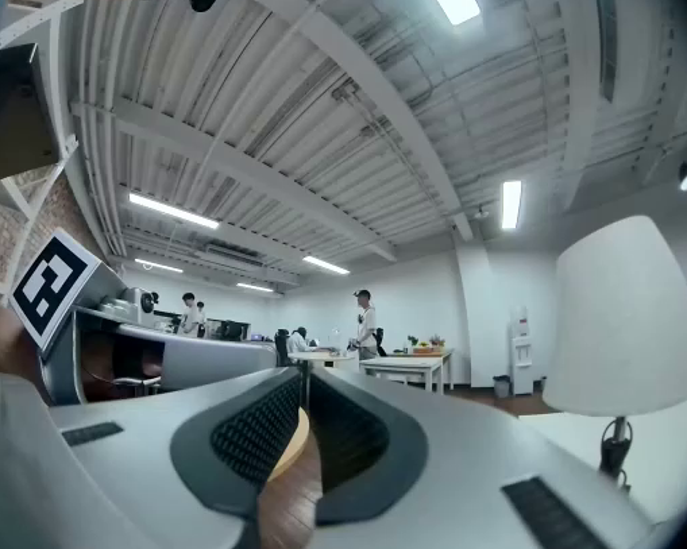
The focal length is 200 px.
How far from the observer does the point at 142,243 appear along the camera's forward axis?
9.459ft

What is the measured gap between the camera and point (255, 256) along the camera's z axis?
14.432 feet

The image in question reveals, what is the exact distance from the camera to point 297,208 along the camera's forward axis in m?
2.464

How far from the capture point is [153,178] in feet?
6.012

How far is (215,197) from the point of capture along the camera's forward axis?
8.029 ft

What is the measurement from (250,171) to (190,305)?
2462 millimetres

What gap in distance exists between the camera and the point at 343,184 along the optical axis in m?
2.462

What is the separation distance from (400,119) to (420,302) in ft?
10.363

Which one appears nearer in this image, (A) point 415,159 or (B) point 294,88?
(B) point 294,88

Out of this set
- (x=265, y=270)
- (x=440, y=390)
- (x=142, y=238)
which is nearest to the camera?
(x=440, y=390)

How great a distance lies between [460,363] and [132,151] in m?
5.585

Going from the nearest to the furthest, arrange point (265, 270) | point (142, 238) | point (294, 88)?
1. point (294, 88)
2. point (142, 238)
3. point (265, 270)

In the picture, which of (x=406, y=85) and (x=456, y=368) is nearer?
(x=406, y=85)

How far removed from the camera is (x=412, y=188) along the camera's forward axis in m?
2.579

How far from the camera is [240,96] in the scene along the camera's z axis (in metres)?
0.984

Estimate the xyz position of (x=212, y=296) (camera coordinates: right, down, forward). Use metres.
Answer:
(-3.135, 0.559, 4.275)

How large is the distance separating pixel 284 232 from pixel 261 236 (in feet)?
1.553

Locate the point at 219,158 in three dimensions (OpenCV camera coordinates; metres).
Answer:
(-1.186, -1.147, 1.579)

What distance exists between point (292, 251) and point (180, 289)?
115.33 inches

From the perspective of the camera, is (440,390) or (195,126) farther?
(440,390)

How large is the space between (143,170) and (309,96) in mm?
2319

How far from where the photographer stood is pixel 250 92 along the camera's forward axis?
47.93 inches

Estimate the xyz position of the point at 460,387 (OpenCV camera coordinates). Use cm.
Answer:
(201.1, 188.7, 304.0)
